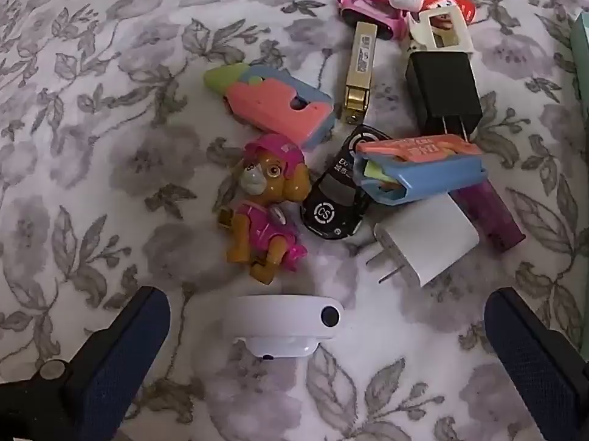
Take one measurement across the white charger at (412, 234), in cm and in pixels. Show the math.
Real size ≈ 4.0 cm
Endpoints: (396, 212), (440, 272)
Size in the image = √((440 - 396)² + (272 - 212)²) = 74 px
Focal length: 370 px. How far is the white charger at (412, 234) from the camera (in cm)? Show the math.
Distance from the camera = focal length × real size / size in the image = 370 × 4.0 / 74 = 20.0 cm
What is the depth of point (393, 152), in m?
0.184
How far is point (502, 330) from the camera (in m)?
0.090
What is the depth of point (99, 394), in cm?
6.2
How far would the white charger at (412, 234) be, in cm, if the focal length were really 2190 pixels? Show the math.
Distance from the camera = focal length × real size / size in the image = 2190 × 4.0 / 74 = 118.4 cm
